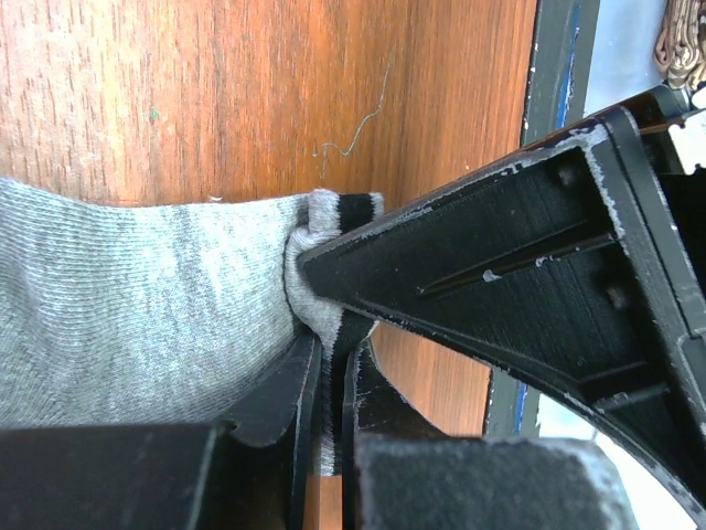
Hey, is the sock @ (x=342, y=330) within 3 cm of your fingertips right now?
Yes.
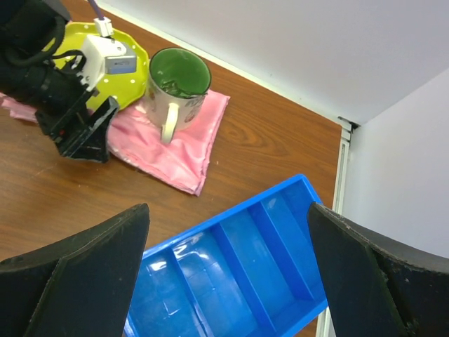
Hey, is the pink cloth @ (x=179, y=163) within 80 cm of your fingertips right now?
Yes.
